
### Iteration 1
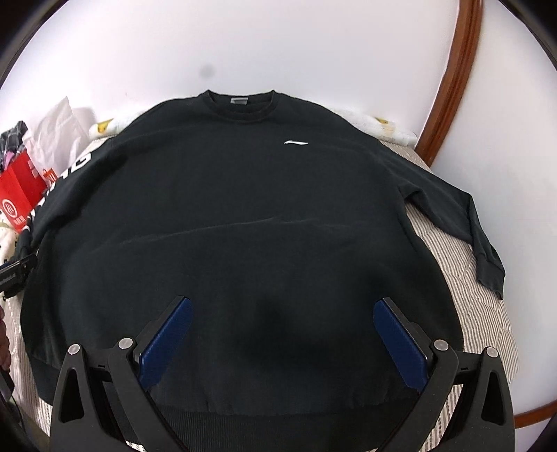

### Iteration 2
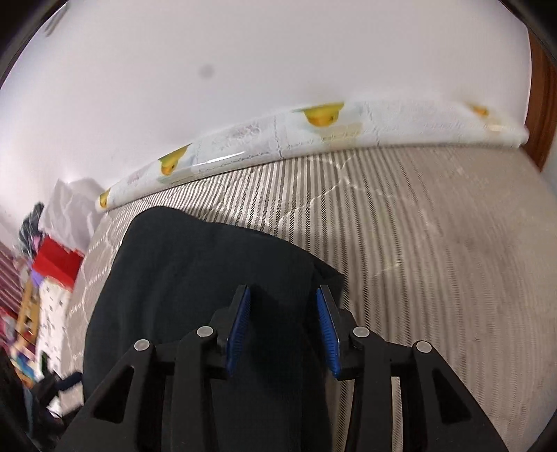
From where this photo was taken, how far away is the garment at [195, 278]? About 0.153 m from the camera.
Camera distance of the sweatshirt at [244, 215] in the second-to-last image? Close to 0.249 m.
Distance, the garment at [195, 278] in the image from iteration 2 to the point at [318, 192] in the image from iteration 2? That's roughly 0.157 m.
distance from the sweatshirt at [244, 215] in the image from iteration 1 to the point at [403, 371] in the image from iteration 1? 0.220 m or so.
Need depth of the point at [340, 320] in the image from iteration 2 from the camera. Looks like 0.087 m.
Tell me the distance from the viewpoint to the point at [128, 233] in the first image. It's about 0.213 m away.
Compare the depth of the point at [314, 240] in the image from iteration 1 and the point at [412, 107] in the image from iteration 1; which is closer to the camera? Closer: the point at [314, 240] in the image from iteration 1
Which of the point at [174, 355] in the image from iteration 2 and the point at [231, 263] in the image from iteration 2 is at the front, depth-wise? The point at [174, 355] in the image from iteration 2 is closest.
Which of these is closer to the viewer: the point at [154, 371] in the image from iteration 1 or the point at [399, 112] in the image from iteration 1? the point at [154, 371] in the image from iteration 1
